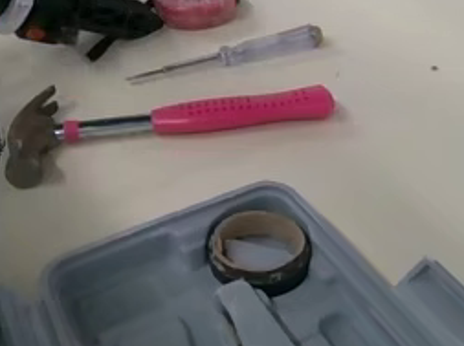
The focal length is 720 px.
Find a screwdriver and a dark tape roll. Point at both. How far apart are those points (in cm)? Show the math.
Screwdriver: pixel (301, 39), depth: about 45.9 cm
Dark tape roll: pixel (244, 224), depth: about 31.5 cm
Offset in the image plane: about 10.4 cm
Depth offset = 45.9 - 31.5 = 14.4 cm
Straight-line distance = sqrt(offset in the image plane^2 + depth offset^2) = sqrt(10.4^2 + 14.4^2) = 17.8 cm
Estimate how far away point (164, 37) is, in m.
0.491
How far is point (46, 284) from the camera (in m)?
0.287
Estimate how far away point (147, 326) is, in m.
0.279
